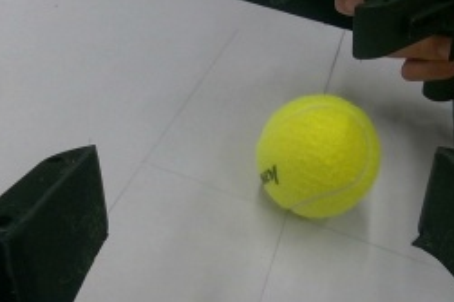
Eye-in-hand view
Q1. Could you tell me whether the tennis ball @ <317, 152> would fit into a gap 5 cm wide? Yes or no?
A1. No

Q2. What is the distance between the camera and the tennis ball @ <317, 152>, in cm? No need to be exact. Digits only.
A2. 18

